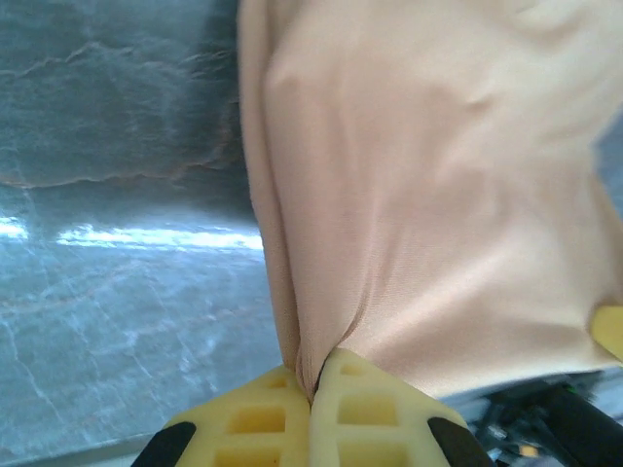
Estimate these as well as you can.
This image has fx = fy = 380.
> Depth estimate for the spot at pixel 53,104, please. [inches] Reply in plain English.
From the lens, the spot at pixel 53,104 is about 4.1 inches away.
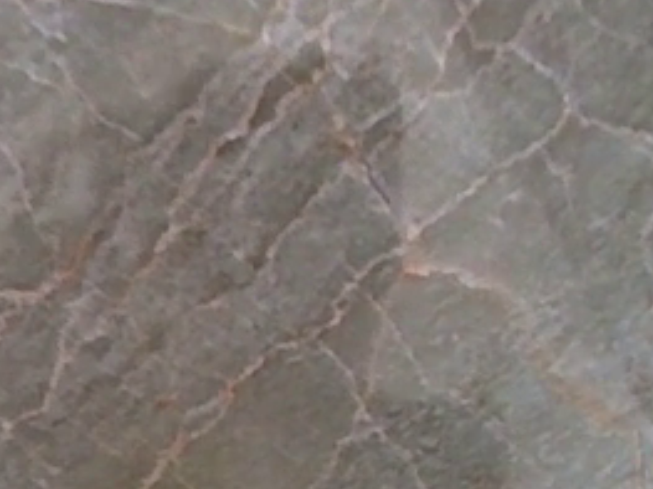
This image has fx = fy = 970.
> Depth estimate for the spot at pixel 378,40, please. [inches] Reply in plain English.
From the lens, the spot at pixel 378,40 is about 3.6 inches away.
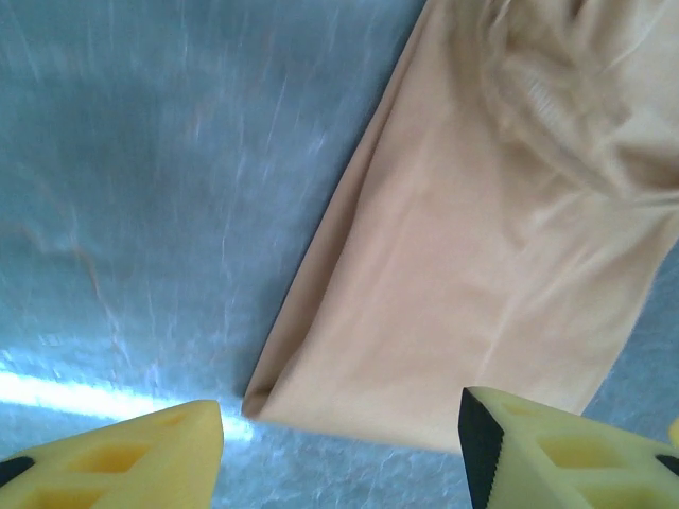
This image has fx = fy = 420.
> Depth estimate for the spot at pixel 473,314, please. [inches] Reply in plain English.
From the lens, the spot at pixel 473,314 is about 8.5 inches away.
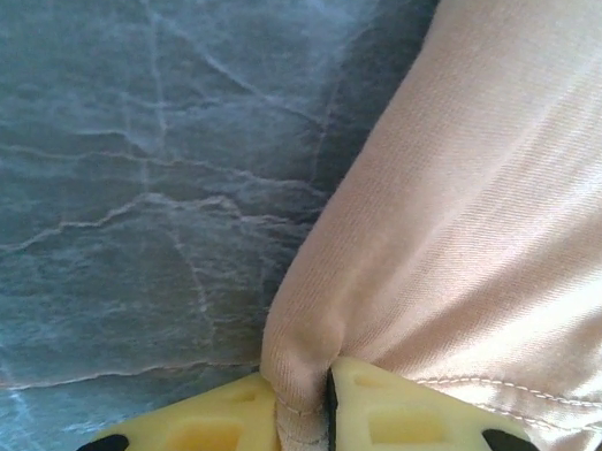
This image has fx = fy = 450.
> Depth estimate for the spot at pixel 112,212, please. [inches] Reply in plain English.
From the lens, the spot at pixel 112,212 is about 2.4 inches away.
